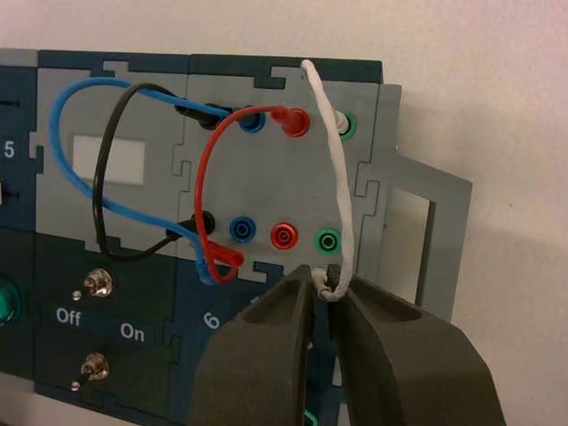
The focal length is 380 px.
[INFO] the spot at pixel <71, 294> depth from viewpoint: 23.4 cm.
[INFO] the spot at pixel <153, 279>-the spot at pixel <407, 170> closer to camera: The spot at pixel <407, 170>.
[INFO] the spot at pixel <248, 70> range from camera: 18.9 cm.
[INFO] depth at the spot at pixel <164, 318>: 21.7 cm.
